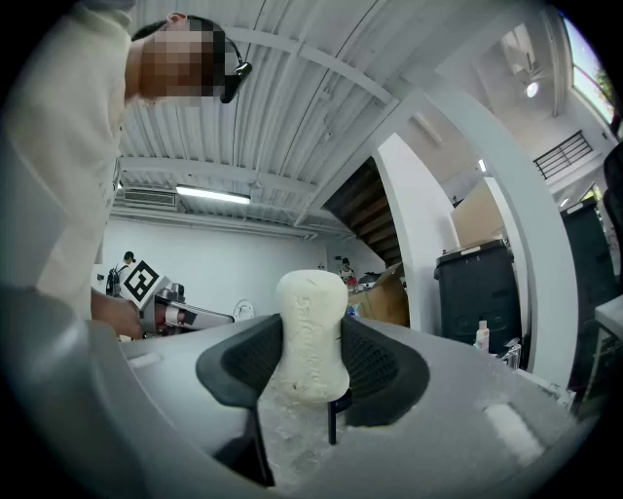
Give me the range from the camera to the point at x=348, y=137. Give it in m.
1.451 m

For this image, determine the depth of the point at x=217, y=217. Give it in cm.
261.4 cm

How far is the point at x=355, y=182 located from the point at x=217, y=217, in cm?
260.5 cm

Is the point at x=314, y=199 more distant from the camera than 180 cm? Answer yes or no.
yes

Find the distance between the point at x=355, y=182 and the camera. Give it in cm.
194.5 cm

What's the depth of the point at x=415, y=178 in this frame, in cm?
165.0 cm

